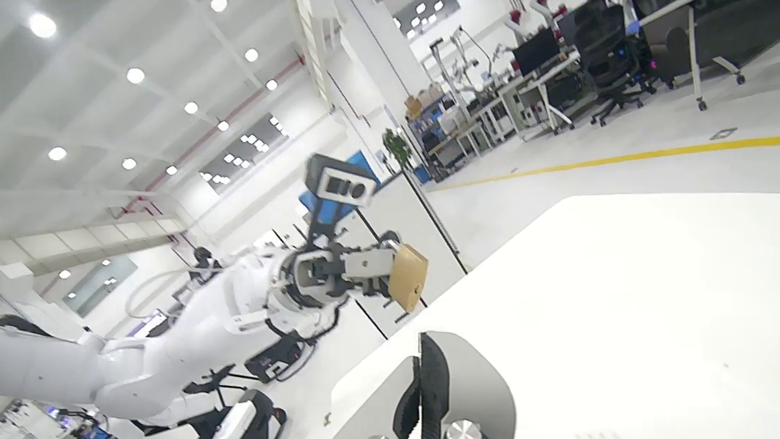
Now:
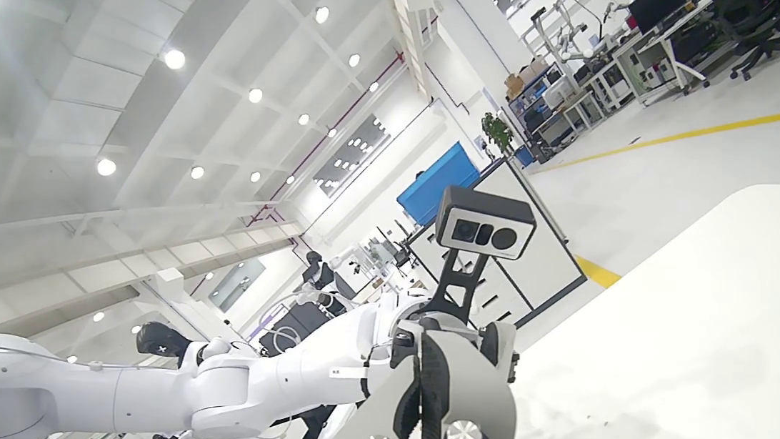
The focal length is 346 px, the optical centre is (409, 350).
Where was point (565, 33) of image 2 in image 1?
[459, 65]
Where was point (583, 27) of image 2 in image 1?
[475, 63]
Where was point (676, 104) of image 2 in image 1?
[548, 141]
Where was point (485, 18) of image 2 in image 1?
[387, 37]
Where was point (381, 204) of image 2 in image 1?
[277, 206]
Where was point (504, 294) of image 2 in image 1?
hidden
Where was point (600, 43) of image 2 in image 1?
[489, 80]
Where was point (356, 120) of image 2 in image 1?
[251, 116]
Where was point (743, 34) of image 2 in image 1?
[602, 87]
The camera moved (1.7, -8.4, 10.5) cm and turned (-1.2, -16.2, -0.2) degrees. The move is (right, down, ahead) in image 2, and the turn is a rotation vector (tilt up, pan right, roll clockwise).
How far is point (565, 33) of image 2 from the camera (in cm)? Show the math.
In image 1: (459, 65)
Lens distortion: too large to triangulate
Depth by eye ≈ 480.8 cm
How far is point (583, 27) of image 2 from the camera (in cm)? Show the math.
In image 1: (475, 63)
Lens distortion: too large to triangulate
Depth by eye ≈ 450.8 cm
